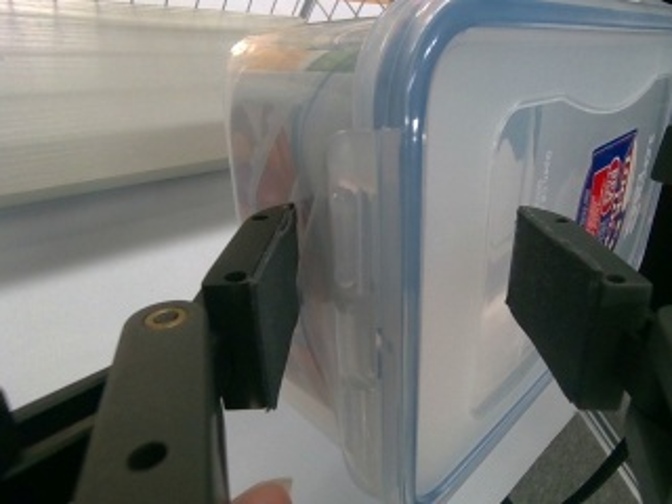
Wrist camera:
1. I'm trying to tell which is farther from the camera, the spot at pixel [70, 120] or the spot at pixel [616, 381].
the spot at pixel [70, 120]
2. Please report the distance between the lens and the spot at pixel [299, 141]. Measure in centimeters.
10.9 cm
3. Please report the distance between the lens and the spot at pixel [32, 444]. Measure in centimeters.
6.6 cm
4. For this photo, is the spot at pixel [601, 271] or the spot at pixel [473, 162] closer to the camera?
the spot at pixel [601, 271]
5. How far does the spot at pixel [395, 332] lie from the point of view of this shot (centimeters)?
9.6 cm
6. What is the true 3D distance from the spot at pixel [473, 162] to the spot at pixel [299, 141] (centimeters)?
4.1 cm
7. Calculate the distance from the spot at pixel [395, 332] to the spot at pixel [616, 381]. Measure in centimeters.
4.2 cm
